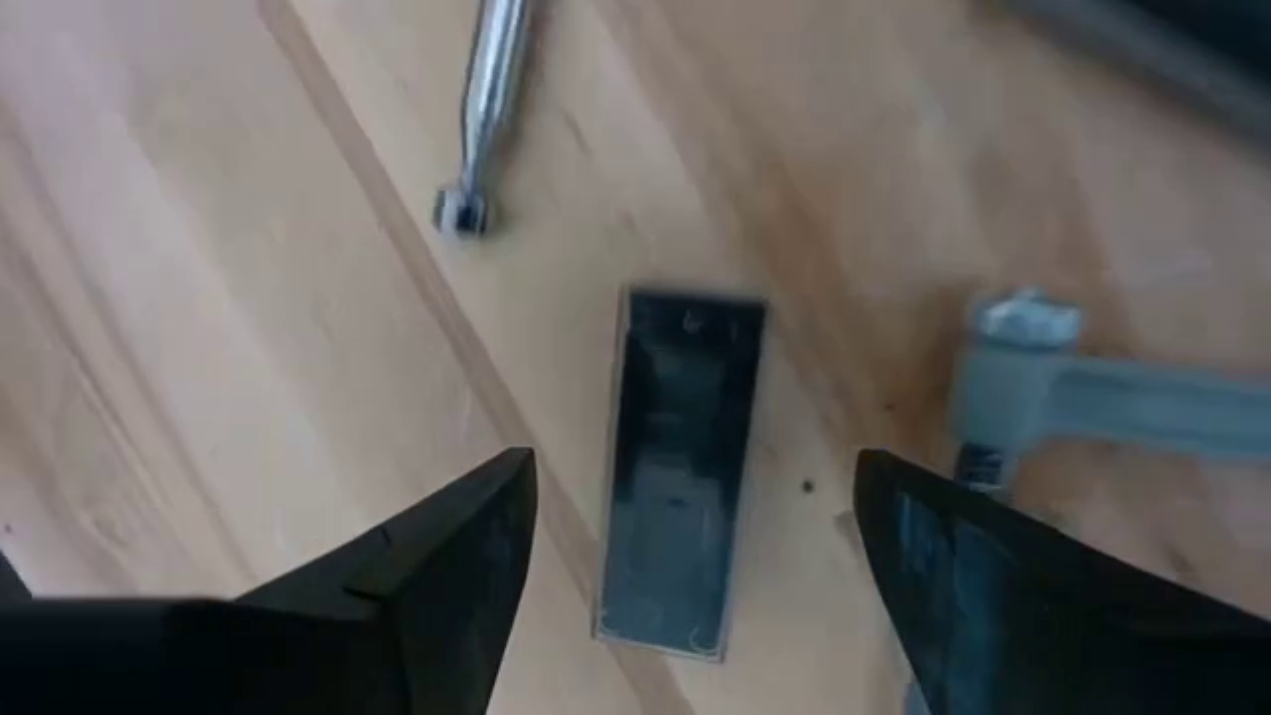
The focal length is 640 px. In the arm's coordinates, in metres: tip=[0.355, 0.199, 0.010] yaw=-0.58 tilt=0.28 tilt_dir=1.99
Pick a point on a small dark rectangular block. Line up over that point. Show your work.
Small dark rectangular block: pixel (678, 471)
Spot straight below the gripper: (701, 468)
Offset right in the image ≈ -0.005 m
Offset up in the image ≈ -0.001 m
Image right, in the arm's axes = (cos(yaw), sin(yaw)) = (cos(-0.58), sin(-0.58)) = (0.836, -0.548)
Image up, in the arm's axes = (-sin(yaw), cos(yaw)) = (0.548, 0.836)
Move = offset right · image right + offset up · image up = -0.005 · (0.836, -0.548) + (-0.001) · (0.548, 0.836) = (-0.005, 0.002) m
Goal = tip + move = (0.355, 0.199) + (-0.005, 0.002) = (0.350, 0.201) m
Length of the move = √((-0.005)² + 0.002²) = 0.005 m
Lined up before the move (within 0.02 m)? 0.005 < 0.02, so yes
